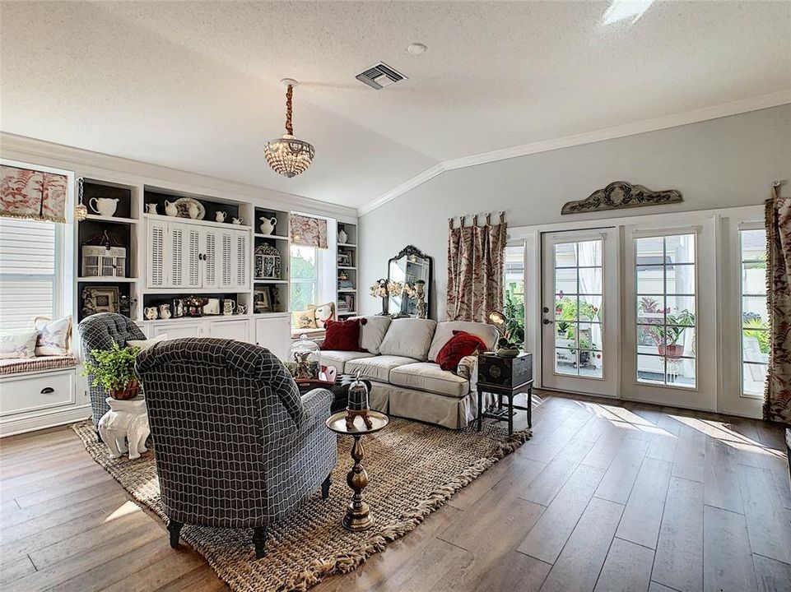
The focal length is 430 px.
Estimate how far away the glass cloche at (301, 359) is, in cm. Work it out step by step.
Edge pixels: (303, 334), (303, 379)
Physical span ≈ 36.8 cm
Span in pixels = 379 - 334 = 45 px
Distance from the camera = focal length × physical span / span in pixels = 430 × 36.8 / 45 = 351.6 cm
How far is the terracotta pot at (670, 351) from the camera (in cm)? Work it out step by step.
Edge pixels: (657, 351), (683, 351)
Physical span ≈ 26.1 cm
Span in pixels = 683 - 657 = 26 px
Distance from the camera = focal length × physical span / span in pixels = 430 × 26.1 / 26 = 431.7 cm
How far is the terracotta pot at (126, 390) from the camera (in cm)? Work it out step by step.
Edge pixels: (110, 396), (139, 384)
Physical span ≈ 23.1 cm
Span in pixels = √((139 - 110)² + (396 - 384)²) = 31 px
Distance from the camera = focal length × physical span / span in pixels = 430 × 23.1 / 31 = 320.4 cm
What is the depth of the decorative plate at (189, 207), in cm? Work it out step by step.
Edge pixels: (175, 205), (205, 210)
Physical span ≈ 35.6 cm
Span in pixels = √((205 - 175)² + (210 - 205)²) = 30 px
Distance from the camera = focal length × physical span / span in pixels = 430 × 35.6 / 30 = 510.3 cm
